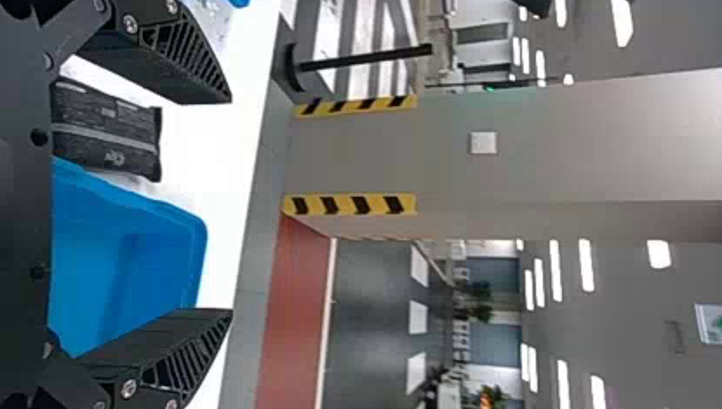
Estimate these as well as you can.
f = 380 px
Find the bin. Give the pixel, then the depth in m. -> (131, 258), 0.44 metres
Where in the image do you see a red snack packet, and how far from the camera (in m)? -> not in view
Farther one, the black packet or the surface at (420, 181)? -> surface at (420, 181)
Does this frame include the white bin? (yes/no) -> no
